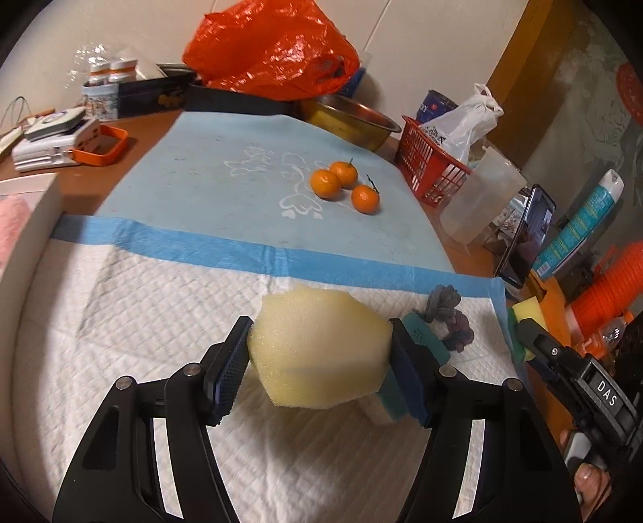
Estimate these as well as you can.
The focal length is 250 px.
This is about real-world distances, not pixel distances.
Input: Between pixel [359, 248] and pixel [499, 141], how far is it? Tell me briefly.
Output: Best guess: 681 millimetres.
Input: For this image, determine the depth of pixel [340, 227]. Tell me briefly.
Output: Looks like 254 millimetres.
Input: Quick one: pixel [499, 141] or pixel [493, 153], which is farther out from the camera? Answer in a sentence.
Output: That's pixel [499, 141].
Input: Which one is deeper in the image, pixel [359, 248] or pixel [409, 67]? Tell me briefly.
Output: Farther: pixel [409, 67]
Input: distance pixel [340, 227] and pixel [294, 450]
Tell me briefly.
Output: approx 206 millimetres
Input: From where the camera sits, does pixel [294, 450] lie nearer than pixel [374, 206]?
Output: yes
